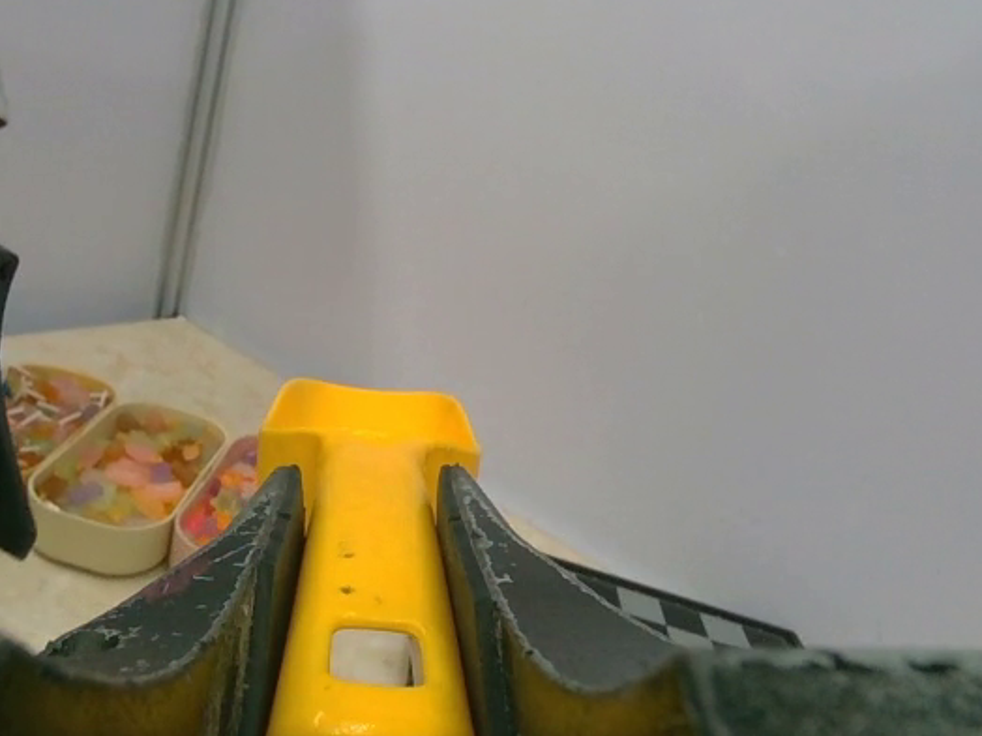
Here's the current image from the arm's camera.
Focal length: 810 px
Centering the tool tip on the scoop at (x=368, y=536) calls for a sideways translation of 0.1 centimeters to the left.
